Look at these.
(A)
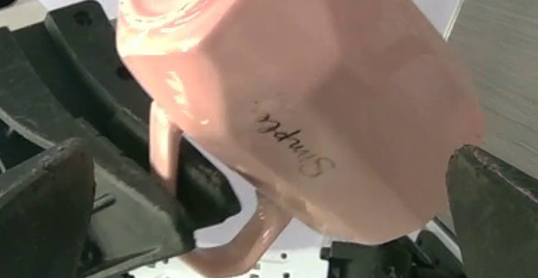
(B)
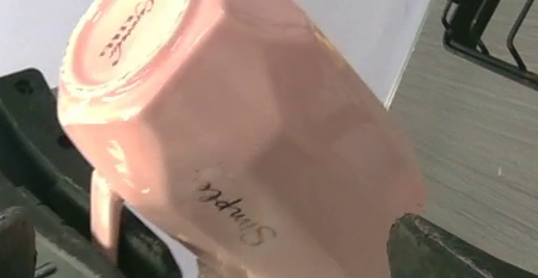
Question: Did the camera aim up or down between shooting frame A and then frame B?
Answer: up

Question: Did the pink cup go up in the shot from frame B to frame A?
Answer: yes

